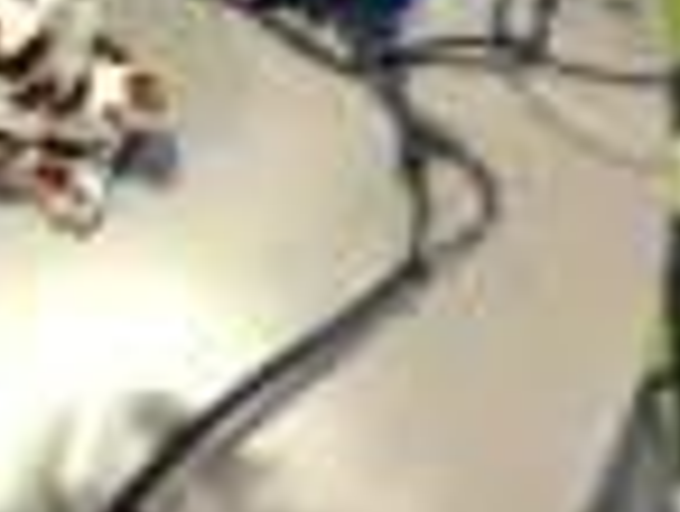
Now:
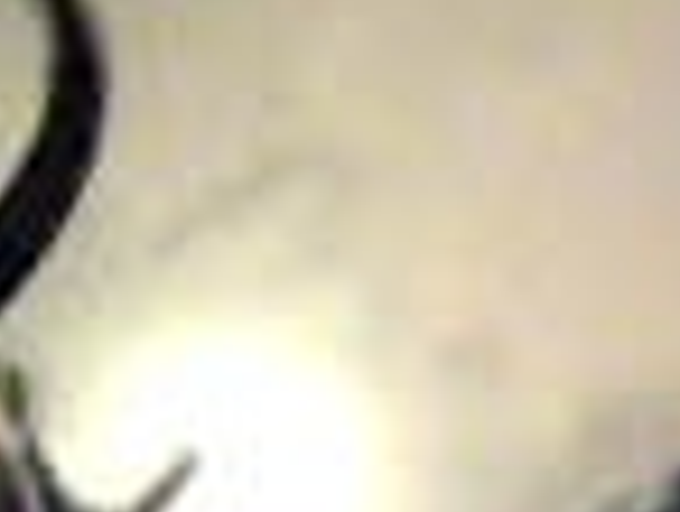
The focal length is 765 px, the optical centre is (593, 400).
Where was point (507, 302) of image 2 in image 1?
out of view
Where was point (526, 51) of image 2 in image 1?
out of view
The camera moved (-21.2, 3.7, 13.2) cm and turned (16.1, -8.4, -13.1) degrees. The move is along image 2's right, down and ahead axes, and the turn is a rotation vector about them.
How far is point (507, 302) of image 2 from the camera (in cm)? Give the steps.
Same point in image 1: out of view, so can't triangulate
Depth by eye ≈ 15.5 cm
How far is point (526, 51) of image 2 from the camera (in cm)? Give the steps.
Same point in image 1: out of view, so can't triangulate
Depth by eye ≈ 17.2 cm
